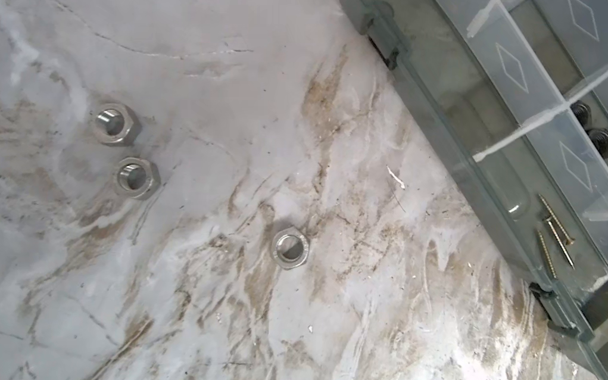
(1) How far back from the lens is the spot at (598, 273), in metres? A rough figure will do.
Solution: 0.26m.
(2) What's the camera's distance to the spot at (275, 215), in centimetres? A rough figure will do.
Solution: About 28cm from the camera.
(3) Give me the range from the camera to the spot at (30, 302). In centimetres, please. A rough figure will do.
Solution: About 28cm.
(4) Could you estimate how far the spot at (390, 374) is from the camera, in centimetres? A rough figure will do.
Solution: Approximately 26cm.
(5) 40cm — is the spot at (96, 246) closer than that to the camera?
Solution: Yes.
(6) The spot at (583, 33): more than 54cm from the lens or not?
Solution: No.
